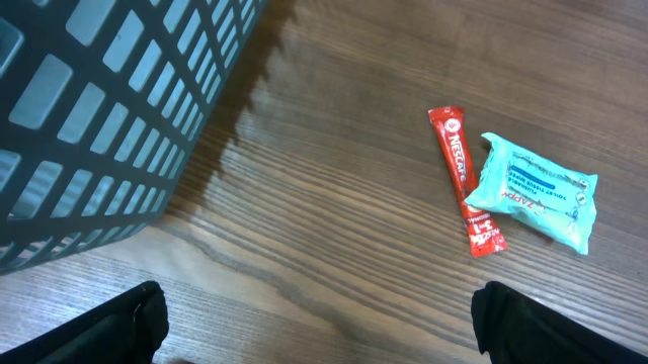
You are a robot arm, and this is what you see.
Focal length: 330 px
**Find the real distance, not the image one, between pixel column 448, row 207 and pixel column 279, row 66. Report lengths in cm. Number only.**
22.5

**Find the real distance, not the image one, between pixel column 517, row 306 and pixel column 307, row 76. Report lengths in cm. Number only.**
30.5

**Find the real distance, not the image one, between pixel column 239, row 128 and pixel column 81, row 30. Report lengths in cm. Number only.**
20.7

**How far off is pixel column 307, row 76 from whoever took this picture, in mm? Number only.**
341

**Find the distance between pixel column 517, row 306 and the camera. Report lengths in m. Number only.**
0.080

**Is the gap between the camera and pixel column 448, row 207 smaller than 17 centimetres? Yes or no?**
No

